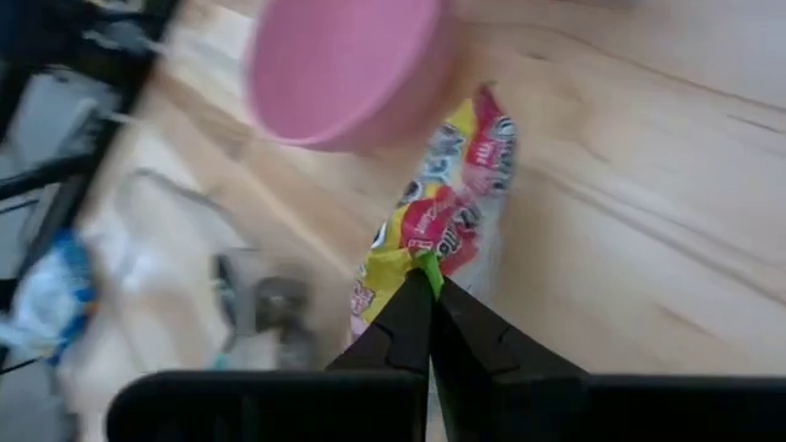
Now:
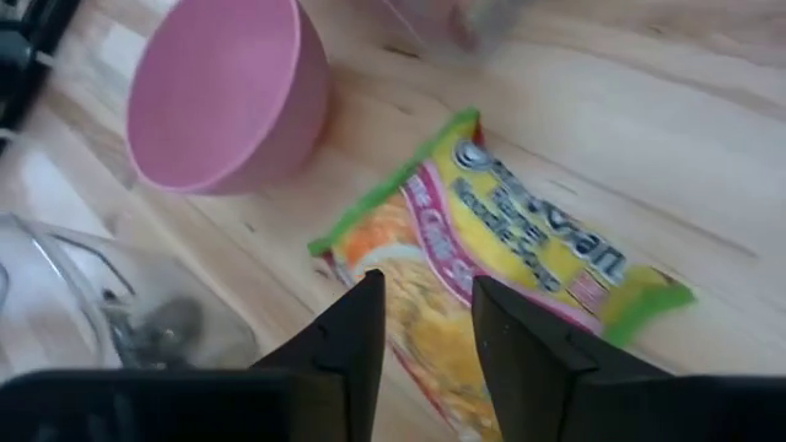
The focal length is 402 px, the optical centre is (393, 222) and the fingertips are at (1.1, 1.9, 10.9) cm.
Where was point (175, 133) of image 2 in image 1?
[291, 93]
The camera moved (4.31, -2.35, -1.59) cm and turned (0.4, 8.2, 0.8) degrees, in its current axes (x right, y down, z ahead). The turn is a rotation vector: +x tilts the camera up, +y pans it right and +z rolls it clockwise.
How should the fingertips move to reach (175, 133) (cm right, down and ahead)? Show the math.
In image 1: (291, 93)
Lens distortion: small
Corrected for the turn = (291, 93) rotated by (-0.4, -8.2, -0.8) degrees = (225, 92)
Parallax in x = 225 − 175 = 50 px
Pixels from centre = 225 − 393 = -168 px
Depth = (focal length × move right − pixels from centre × move ahead) / parallax = (402 × 4.31 − (-168) × (-1.59)) / 50 = (1732.62 − 267.12) / 50 = 1465.5 / 50 = 29.3 cm
Right of the camera ≈ -16.1 cm
Down from the camera ≈ -6.5 cm
From the fingertips = (right, down, depth) − fingertips = (-16.1, -6.5, 29.3) − (1.1, 1.9, 10.9) = (-17.2, -8.4, 18.4) cm
Between the fingers? no
